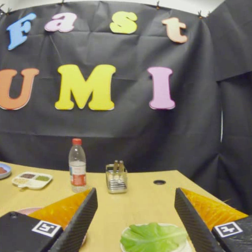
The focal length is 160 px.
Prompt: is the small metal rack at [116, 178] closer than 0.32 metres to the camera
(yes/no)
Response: No.

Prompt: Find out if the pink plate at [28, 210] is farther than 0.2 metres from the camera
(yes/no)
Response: Yes.

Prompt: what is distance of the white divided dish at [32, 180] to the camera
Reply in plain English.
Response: It's about 0.565 metres away.

